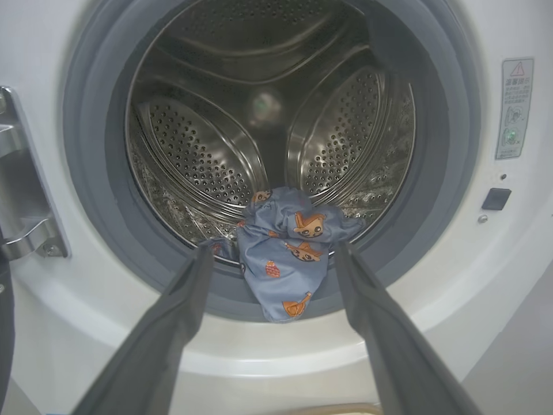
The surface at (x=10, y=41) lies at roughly 17.3 cm from the camera.
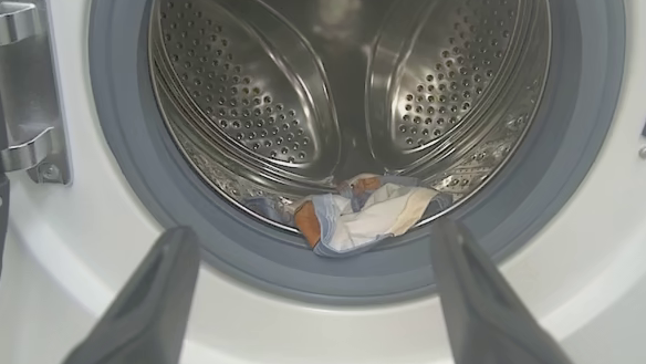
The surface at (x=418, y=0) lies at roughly 65.4 cm from the camera.
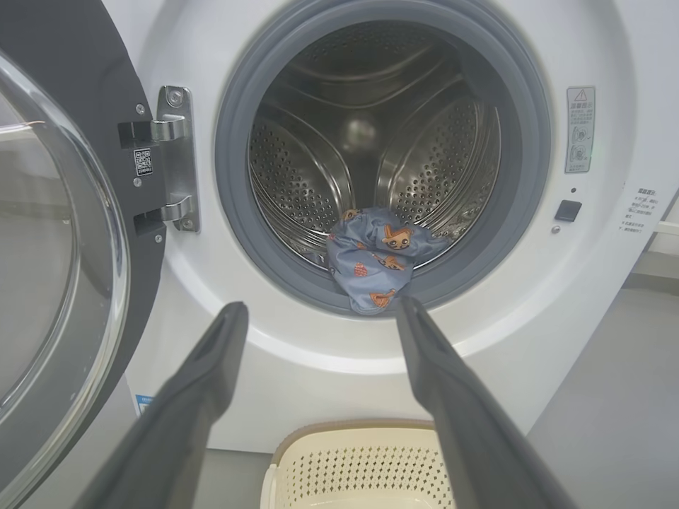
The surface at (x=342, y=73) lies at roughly 62.4 cm from the camera.
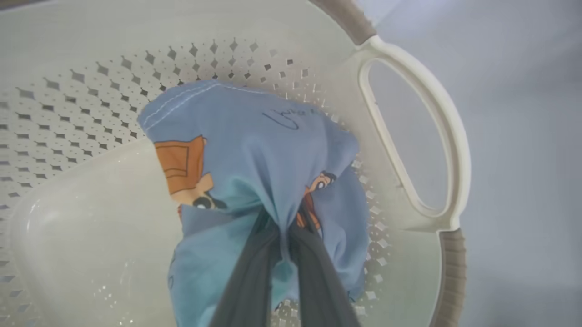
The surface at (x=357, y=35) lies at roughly 11.5 cm from the camera.
